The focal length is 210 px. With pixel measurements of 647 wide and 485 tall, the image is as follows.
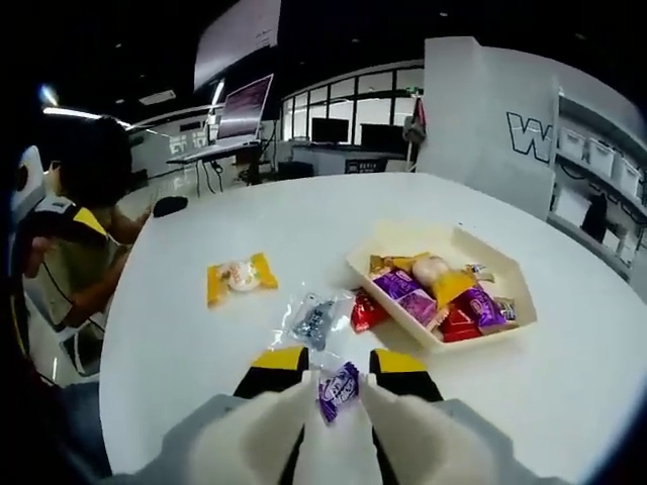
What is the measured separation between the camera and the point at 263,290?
20.2 centimetres

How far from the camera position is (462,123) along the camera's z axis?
1736 millimetres

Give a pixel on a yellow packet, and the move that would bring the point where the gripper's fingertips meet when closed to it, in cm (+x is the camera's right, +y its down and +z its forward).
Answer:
[241,277], offset (-10.3, -3.2, 6.4)

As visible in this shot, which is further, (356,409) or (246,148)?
(246,148)

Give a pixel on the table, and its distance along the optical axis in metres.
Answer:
(202,354), 0.130 metres

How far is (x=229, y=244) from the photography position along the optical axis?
0.912 feet

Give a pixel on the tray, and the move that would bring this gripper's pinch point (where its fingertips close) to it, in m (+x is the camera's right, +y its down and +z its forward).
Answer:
[389,245], offset (0.056, -0.065, 0.134)

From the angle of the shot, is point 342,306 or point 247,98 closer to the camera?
point 342,306

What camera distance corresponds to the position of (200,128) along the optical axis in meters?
3.991

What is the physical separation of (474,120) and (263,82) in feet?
7.403

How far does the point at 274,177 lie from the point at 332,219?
3871 millimetres

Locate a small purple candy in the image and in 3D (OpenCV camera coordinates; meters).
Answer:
(338,385), at (0.002, 0.083, 0.115)

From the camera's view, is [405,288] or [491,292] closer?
[405,288]

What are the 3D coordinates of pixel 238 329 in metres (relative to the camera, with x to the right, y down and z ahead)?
(-0.082, 0.064, 0.157)

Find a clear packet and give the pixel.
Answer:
(314, 321)

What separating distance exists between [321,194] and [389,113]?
138.55 inches

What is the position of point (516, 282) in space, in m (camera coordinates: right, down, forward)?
(0.214, 0.035, 0.184)

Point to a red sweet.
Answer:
(364, 312)

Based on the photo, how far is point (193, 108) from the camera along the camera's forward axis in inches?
141.86

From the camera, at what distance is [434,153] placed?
2121 mm

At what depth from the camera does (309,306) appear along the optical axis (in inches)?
6.72

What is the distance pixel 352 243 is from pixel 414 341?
0.554ft

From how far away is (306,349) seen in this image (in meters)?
0.104
